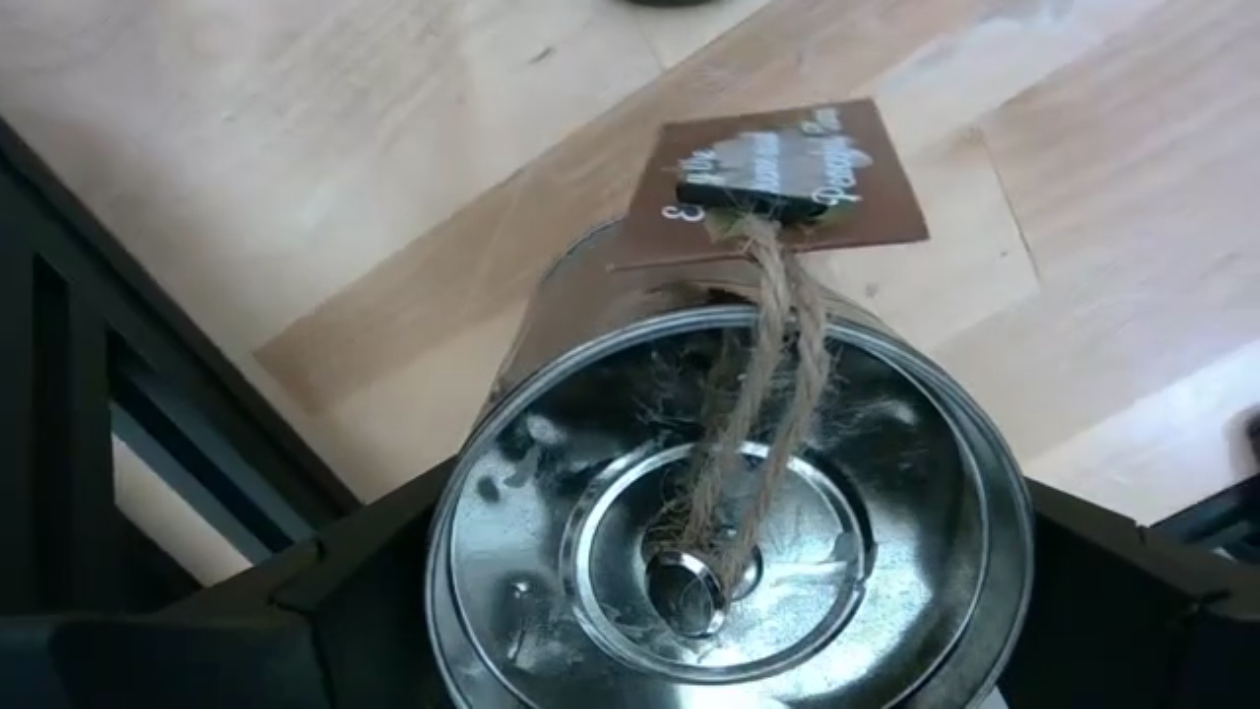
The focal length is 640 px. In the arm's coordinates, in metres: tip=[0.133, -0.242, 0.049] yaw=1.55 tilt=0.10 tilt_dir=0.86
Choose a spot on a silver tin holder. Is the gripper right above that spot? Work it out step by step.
Silver tin holder: at (729, 522)
Spot straight below the gripper: (694, 471)
Error right in the picture ≈ -0.001 m
Error up in the picture ≈ 0.016 m, after correcting for the viewing angle (in raw pixels, the point is below the landing spot)
Picture right, in the arm's axes = (cos(yaw), sin(yaw)) = (cos(1.55), sin(1.55)) = (0.021, 1.000)
Picture up, in the arm's axes = (-sin(yaw), cos(yaw)) = (-1.000, 0.021)
Move = error right × picture right + error up × picture up = -0.001 × (0.021, 1.000) + 0.016 × (-1.000, 0.021) = (-0.016, -0.001) m
Goal = tip + move = (0.133, -0.242) + (-0.016, -0.001) = (0.117, -0.243) m
Length of the move = √((-0.016)² + (-0.001)²) = 0.016 m
Lined up (within 0.02 m)? 0.016 < 0.02, so yes
